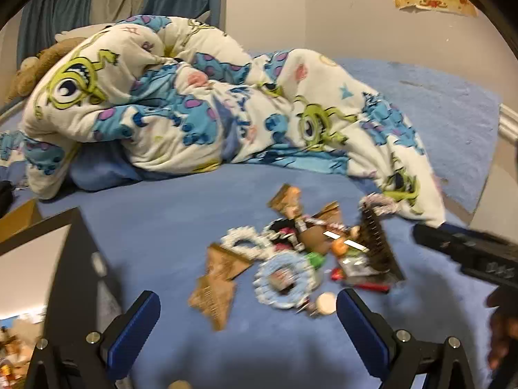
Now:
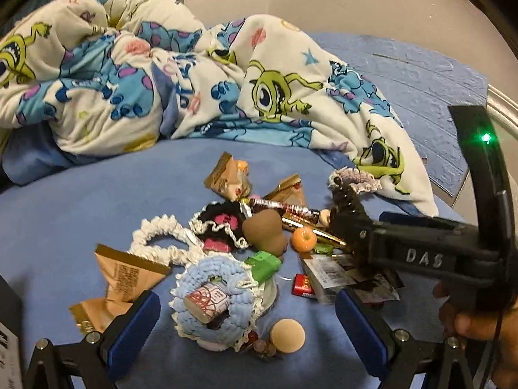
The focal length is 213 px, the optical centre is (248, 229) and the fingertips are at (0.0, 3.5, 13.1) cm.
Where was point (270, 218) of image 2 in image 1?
[317, 231]
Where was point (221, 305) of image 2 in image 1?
[290, 279]
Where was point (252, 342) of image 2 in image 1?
[307, 303]
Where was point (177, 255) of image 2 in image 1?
[257, 253]
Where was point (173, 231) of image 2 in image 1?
[252, 238]
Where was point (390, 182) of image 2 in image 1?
[406, 205]
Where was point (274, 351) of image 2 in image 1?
[319, 310]
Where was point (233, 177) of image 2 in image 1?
[291, 202]
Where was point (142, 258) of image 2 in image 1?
[237, 253]
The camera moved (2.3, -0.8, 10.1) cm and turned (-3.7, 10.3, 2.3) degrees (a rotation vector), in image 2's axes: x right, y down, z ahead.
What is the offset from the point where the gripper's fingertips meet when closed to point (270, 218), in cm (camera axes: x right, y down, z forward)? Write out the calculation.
Match in image 1: (317, 231)
Lens distortion: small
Corrected for the turn = (317, 231) rotated by (3.7, -10.3, -2.3) degrees = (276, 215)
Shift in x = 276 - 270 = 6 px, too small to triangulate
Depth by eye ~ 17.8 cm
Right of the camera = (x - centre x) * depth / focal length = (270 - 248) * 17.8 / 213 = 1.8 cm
Down from the camera = (y - centre y) * depth / focal length = (218 - 229) * 17.8 / 213 = -0.9 cm
From the fingertips = (right, down, depth) - fingertips = (1.8, -0.9, 17.8) - (0.0, 3.5, 13.1) = (1.8, -4.4, 4.7) cm
Between the fingers? no
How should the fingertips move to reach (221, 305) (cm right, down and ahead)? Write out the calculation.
Match in image 1: (290, 279)
Lens distortion: small
Corrected for the turn = (290, 279) rotated by (3.7, -10.3, -2.3) degrees = (253, 263)
Shift in y = 263 - 305 = -42 px
Pixels from centre = 263 - 229 = 34 px
Depth = (focal length * move down - pixels from centre * move ahead) / shift = (213 * (-0.8) - 34 * 10.1) / (-42) = (-170.4 - 343.4) / (-42) = -513.8 / (-42) = 12.2 cm
Right of the camera ~ -1.7 cm
Down from the camera ~ 4.6 cm
From the fingertips = (right, down, depth) - fingertips = (-1.7, 4.6, 12.2) - (0.0, 3.5, 13.1) = (-1.7, 1.1, -0.9) cm
Between the fingers? yes
